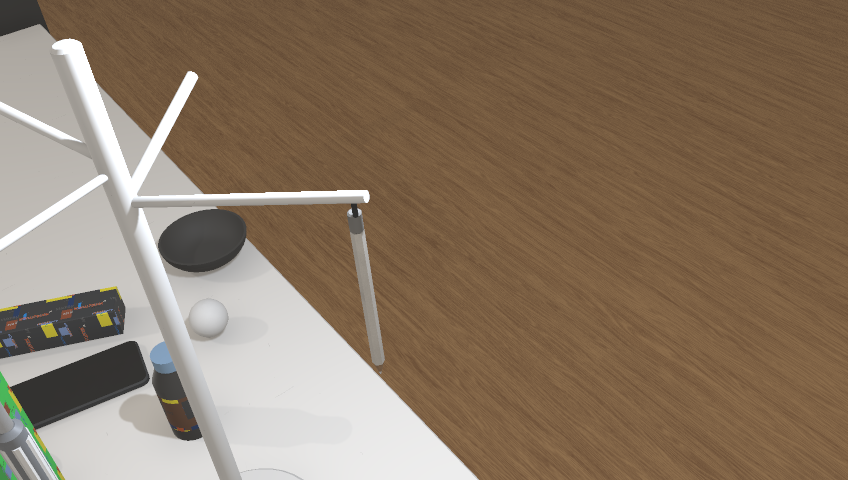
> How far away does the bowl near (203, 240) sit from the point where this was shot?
1062 mm
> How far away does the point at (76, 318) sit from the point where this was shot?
921 mm
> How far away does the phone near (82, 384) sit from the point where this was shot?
882 mm
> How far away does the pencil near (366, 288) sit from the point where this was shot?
476 mm
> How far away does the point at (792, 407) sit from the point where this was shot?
1655 mm
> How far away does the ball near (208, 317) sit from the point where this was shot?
906 mm
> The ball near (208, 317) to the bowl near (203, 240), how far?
183 mm
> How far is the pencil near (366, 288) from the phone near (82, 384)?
537 mm
